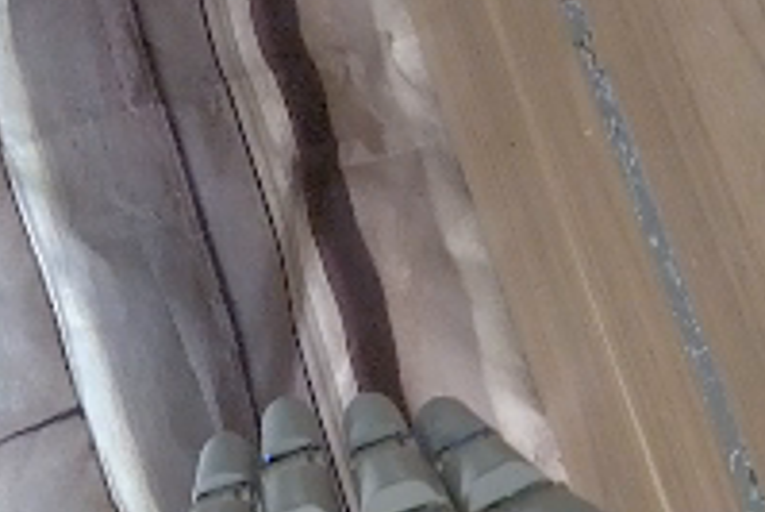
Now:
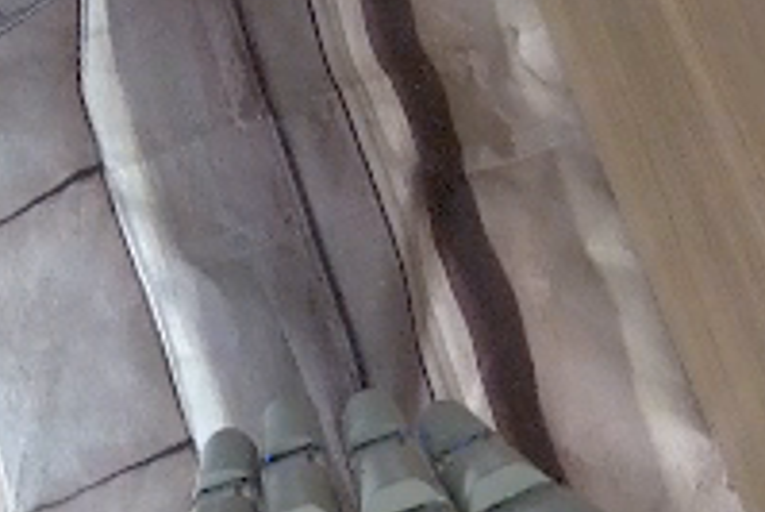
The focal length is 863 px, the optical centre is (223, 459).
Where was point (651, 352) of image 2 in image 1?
[498, 338]
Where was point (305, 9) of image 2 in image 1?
[196, 2]
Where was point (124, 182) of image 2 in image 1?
[21, 159]
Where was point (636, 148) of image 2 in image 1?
[484, 154]
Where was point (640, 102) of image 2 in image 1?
[485, 114]
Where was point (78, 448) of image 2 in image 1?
out of view
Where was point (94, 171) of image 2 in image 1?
out of view
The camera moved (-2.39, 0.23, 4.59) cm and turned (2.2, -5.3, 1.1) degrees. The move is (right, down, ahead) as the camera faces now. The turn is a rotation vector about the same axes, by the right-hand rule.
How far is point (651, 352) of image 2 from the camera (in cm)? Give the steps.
Match in image 1: (498, 338)
Lens distortion: small, but non-square pixels can throw off triangulation
Estimated depth: about 55.7 cm
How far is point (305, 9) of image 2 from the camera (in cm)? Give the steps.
Match in image 1: (196, 2)
Lens distortion: small, but non-square pixels can throw off triangulation
Estimated depth: about 59.2 cm
